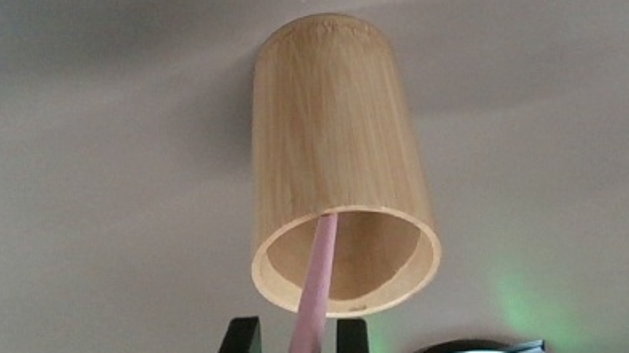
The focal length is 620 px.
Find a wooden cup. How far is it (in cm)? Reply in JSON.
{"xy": [331, 124], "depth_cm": 26.3}
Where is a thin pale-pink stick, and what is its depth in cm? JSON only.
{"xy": [307, 340], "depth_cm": 16.1}
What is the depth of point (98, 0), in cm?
30.4
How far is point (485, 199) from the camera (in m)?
0.446
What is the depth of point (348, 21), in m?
0.321
